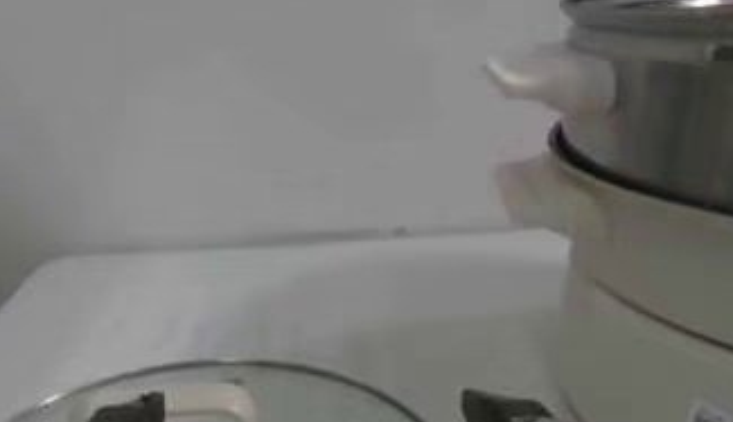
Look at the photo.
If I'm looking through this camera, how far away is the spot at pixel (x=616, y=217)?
13.3 in.
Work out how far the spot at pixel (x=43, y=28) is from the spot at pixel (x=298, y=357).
14.8 in.
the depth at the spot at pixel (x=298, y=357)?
19.6 in.
